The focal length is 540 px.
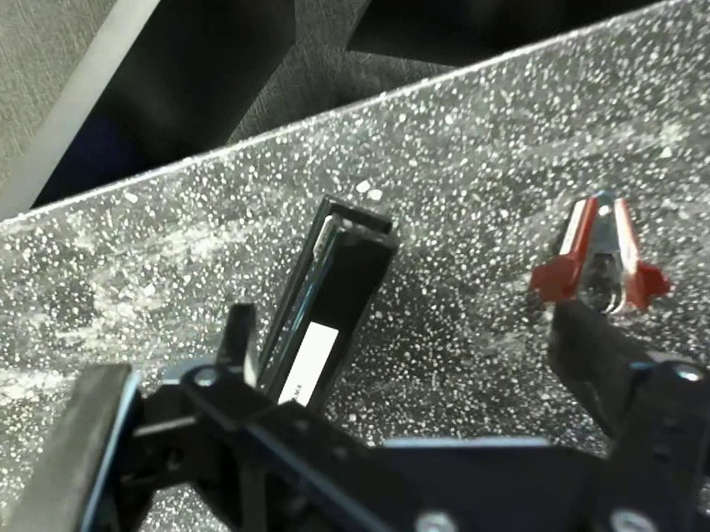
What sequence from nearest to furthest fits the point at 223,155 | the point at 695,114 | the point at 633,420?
the point at 633,420, the point at 223,155, the point at 695,114

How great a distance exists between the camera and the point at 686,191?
0.298 m

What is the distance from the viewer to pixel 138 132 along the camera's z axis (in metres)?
0.360

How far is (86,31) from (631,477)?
1.327m

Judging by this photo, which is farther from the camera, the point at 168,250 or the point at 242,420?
the point at 168,250

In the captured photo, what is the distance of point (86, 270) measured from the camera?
27.3 centimetres

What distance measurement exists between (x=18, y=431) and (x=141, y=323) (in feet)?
0.323

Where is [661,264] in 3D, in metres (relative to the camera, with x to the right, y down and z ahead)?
(0.161, -0.001, 0.302)

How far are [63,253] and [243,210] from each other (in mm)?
97

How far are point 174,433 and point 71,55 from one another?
1.281m

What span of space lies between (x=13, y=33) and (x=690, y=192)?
1314 millimetres

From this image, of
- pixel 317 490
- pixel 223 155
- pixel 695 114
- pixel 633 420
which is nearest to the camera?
pixel 317 490

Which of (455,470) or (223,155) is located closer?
(455,470)

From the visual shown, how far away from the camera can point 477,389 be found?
0.997 ft

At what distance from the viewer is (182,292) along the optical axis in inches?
10.94

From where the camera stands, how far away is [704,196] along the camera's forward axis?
0.298 meters

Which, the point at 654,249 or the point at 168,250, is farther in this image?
the point at 654,249

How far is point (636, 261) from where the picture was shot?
30.1 cm

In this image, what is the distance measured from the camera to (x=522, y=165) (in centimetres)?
28.7

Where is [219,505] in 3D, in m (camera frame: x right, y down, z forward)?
(-0.028, 0.049, 0.109)

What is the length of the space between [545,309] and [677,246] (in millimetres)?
77

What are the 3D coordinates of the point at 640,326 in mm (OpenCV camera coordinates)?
(155, 33, 310)

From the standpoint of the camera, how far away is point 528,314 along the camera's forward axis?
0.977 feet
